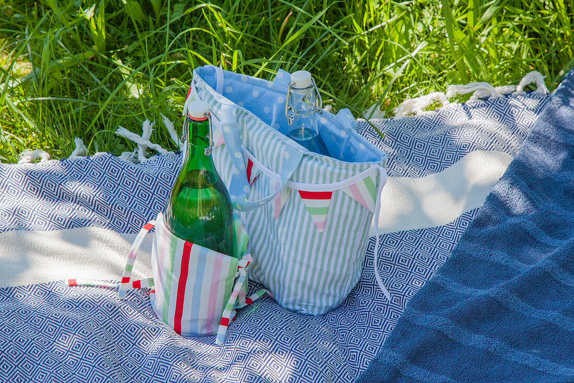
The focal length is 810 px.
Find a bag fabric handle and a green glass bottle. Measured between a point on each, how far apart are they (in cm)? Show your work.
Bag fabric handle: at (239, 164), depth ≈ 110.8 cm
Green glass bottle: at (200, 190), depth ≈ 104.1 cm
Offset in the image plane ≈ 5.9 cm
Depth offset = 110.8 − 104.1 = 6.7 cm
Straight-line distance = √(offset in the image plane² + depth offset²) = √(5.9² + 6.7²) = 8.9 cm
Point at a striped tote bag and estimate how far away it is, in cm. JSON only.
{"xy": [294, 189], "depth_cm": 105.6}
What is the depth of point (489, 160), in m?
1.368
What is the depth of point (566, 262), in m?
1.151
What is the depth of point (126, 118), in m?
1.495
